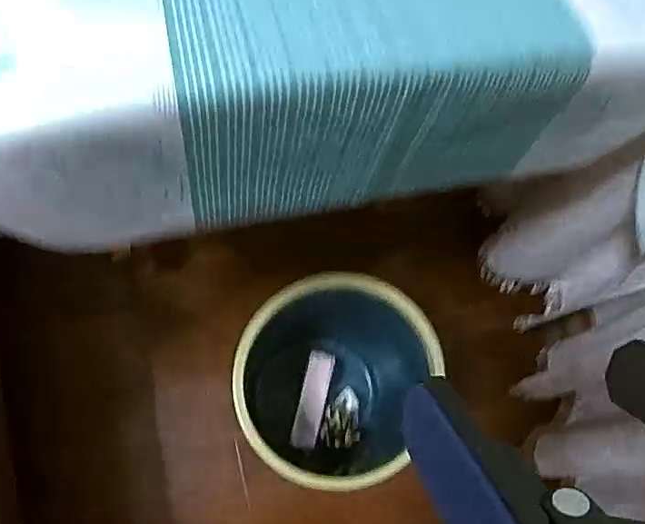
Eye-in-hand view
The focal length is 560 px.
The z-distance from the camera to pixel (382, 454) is 682 millimetres.
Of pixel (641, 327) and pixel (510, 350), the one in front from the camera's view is pixel (641, 327).
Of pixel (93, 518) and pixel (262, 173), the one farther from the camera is pixel (93, 518).
